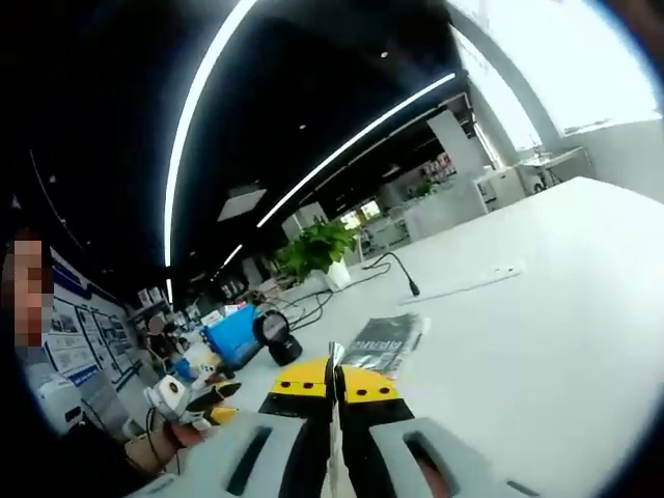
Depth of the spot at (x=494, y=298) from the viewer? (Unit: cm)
30.6 cm.

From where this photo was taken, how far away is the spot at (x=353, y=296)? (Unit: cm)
76.0 cm.

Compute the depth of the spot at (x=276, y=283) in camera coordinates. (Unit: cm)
145.3 cm.

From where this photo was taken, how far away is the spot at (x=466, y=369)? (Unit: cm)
21.2 cm.

